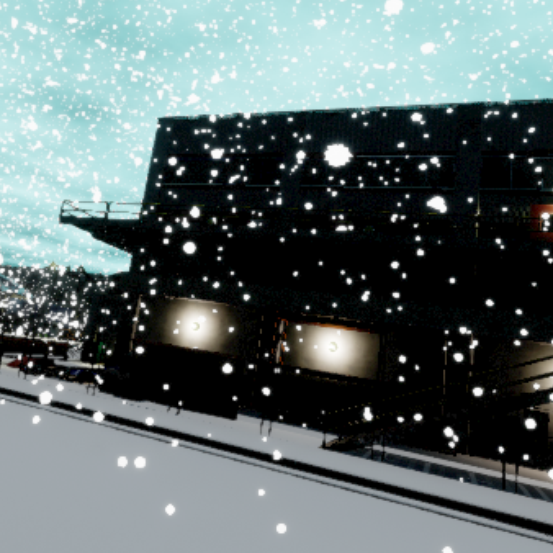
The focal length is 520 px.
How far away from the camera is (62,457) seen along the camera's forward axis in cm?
1005

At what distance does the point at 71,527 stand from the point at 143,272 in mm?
22058

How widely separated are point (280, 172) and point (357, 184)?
3.98 m

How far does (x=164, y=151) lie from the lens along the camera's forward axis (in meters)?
29.0

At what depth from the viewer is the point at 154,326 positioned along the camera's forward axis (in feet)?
90.0

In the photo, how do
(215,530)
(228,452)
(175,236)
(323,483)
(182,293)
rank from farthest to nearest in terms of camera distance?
(175,236) → (182,293) → (228,452) → (323,483) → (215,530)

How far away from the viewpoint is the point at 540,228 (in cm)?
2339

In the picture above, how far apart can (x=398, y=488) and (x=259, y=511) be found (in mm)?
4343

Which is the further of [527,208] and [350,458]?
[527,208]

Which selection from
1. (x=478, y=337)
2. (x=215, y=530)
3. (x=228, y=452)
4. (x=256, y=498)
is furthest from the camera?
(x=478, y=337)

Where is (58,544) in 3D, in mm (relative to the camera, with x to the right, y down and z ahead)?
(-2591, 3108, 6133)

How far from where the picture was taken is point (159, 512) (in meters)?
8.04

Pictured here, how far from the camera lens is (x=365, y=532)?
935 centimetres

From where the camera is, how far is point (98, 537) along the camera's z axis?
6.60 m

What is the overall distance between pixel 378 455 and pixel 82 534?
1263 cm

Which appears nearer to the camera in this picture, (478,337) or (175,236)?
(478,337)

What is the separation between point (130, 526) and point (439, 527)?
6.10 meters

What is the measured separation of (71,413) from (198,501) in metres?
7.28

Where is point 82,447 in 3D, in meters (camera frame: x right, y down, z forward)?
(-4.24, 3.66, 11.19)

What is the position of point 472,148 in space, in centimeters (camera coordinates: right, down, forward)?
(850, -586, 2452)

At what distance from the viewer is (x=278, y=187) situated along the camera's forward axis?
88.3 feet

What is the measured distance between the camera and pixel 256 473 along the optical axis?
477 inches

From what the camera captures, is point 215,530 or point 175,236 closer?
point 215,530
